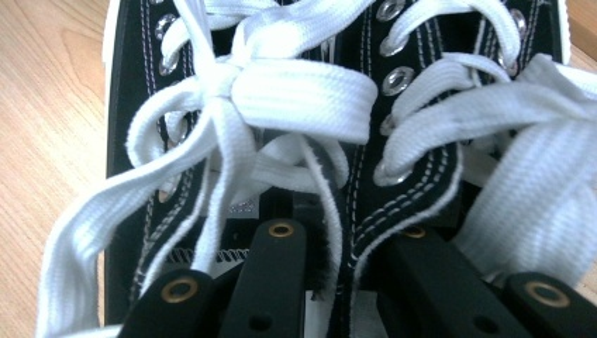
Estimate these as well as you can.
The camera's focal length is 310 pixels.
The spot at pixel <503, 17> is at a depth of 9 cm.
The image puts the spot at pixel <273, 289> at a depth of 6 cm.
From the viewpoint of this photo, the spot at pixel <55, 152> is 15 cm away.
